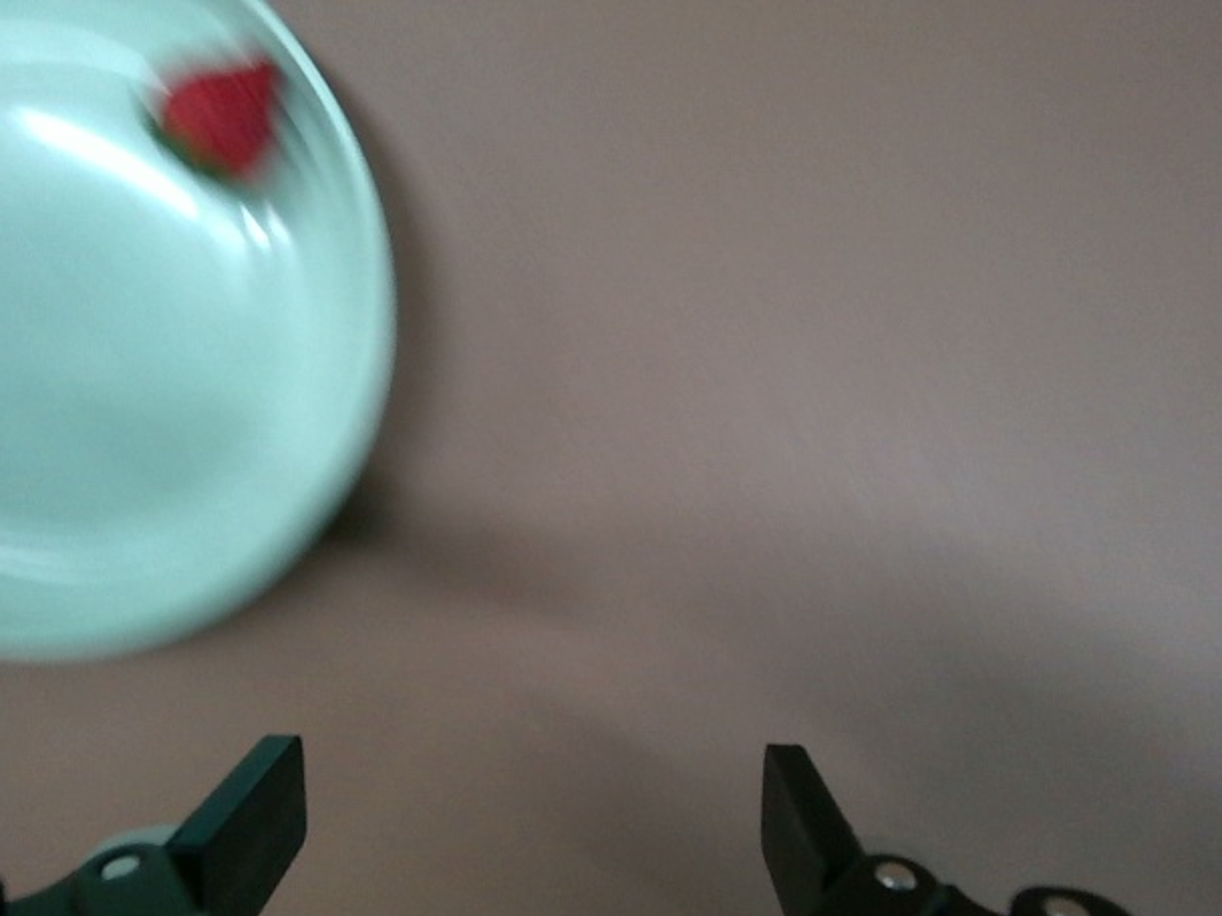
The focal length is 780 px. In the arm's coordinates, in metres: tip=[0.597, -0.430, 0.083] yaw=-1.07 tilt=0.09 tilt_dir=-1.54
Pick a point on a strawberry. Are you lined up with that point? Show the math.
Strawberry: at (212, 119)
Spot straight below the gripper: (530, 653)
Offset right in the picture ≈ -0.076 m
Offset up in the picture ≈ 0.152 m
Picture right, in the arm's axes = (cos(yaw), sin(yaw)) = (cos(-1.07), sin(-1.07)) = (0.480, -0.877)
Picture up, in the arm's axes = (-sin(yaw), cos(yaw)) = (0.877, 0.480)
Move = offset right × picture right + offset up × picture up = -0.076 × (0.480, -0.877) + 0.152 × (0.877, 0.480) = (0.097, 0.140) m
New position = tip + move = (0.597, -0.430) + (0.097, 0.140) = (0.694, -0.290) m
Length of the move = √(0.097² + 0.140²) = 0.170 m
Lined up (within 0.02 m)? 0.170 ≥ 0.02, so no
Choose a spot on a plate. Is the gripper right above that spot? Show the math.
Plate: at (164, 341)
Spot straight below the gripper: (530, 653)
Offset right in the picture ≈ -0.102 m
Offset up in the picture ≈ 0.099 m
Picture right, in the arm's axes = (cos(yaw), sin(yaw)) = (cos(-1.07), sin(-1.07)) = (0.480, -0.877)
Picture up, in the arm's axes = (-sin(yaw), cos(yaw)) = (0.877, 0.480)
Move = offset right × picture right + offset up × picture up = -0.102 × (0.480, -0.877) + 0.099 × (0.877, 0.480) = (0.038, 0.137) m
New position = tip + move = (0.597, -0.430) + (0.038, 0.137) = (0.635, -0.293) m
Length of the move = √(0.038² + 0.137²) = 0.142 m
Lined up (within 0.02 m)? 0.142 ≥ 0.02, so no
